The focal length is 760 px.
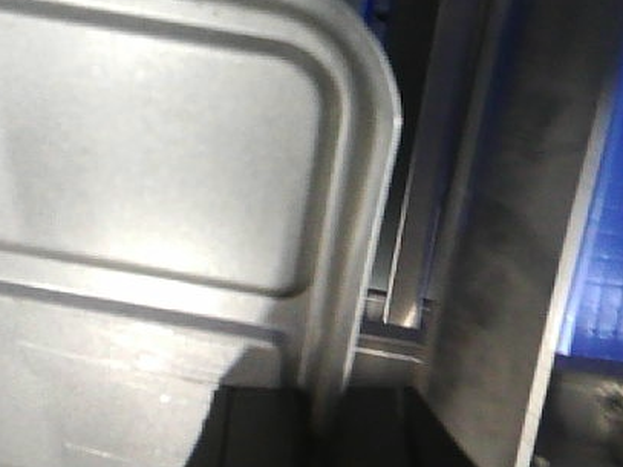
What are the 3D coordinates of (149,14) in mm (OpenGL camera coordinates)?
(-23, 31, -108)

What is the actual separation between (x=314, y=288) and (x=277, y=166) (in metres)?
0.02

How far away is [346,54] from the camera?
4.13 inches

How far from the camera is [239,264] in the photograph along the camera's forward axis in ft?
0.40

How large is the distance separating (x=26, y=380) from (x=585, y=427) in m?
0.20

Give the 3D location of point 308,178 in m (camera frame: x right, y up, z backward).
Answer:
(0.000, 0.008, -0.115)

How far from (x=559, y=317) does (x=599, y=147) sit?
5.1 cm

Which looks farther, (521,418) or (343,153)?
(521,418)

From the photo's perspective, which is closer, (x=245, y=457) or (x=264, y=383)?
(x=245, y=457)

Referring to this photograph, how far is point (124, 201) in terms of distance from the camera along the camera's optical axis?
121 mm

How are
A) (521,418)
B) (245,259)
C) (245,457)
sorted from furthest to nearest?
(521,418) → (245,259) → (245,457)

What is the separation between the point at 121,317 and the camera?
0.450 feet

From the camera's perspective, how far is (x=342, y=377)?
0.11 metres

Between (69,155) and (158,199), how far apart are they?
0.052 ft

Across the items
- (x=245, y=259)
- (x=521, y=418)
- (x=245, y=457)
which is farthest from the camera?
(x=521, y=418)

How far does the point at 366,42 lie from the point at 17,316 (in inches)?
3.28

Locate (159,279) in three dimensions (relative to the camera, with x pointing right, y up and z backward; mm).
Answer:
(-26, -8, -130)

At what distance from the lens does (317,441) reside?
109 mm

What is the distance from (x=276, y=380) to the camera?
0.12m

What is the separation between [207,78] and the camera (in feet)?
0.37

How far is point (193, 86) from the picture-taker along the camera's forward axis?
0.11 metres

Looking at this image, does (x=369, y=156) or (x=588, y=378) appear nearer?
(x=369, y=156)
